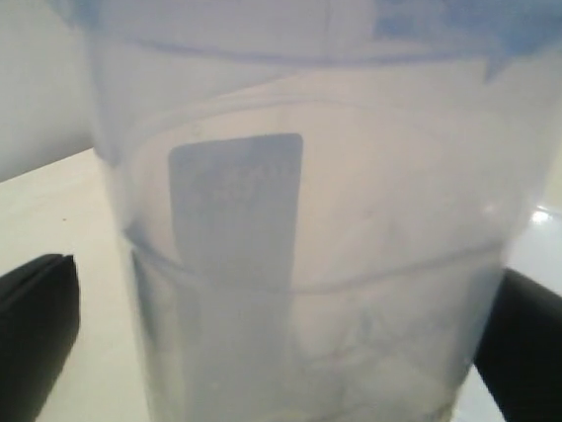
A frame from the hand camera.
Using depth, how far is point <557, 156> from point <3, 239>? 40.7 centimeters
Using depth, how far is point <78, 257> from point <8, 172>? 12.1 centimeters
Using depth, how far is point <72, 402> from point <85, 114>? 24.7 centimeters
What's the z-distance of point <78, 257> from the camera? 27.1 centimeters
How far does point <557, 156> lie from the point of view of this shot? 39.9 centimeters
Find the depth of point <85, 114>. 37.7 centimeters
